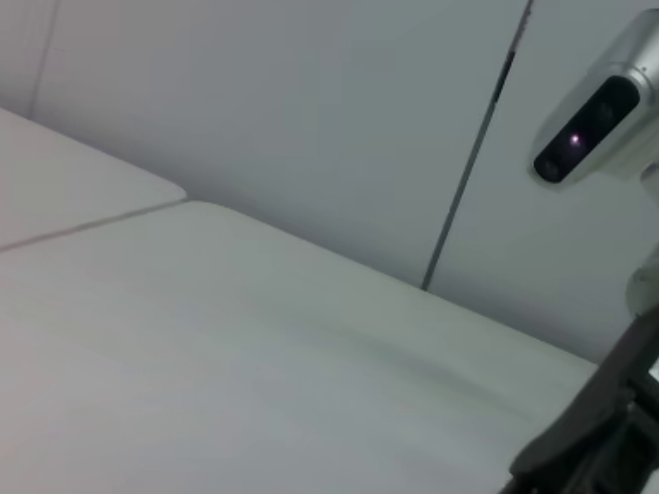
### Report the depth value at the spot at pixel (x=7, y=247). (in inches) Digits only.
24.7

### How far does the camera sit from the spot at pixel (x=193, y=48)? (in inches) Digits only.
33.2

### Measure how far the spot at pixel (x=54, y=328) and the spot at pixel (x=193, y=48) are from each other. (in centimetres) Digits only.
35.8

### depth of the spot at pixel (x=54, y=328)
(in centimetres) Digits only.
54.8

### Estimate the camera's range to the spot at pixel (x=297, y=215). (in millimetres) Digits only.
848

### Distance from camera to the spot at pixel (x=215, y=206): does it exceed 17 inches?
Yes

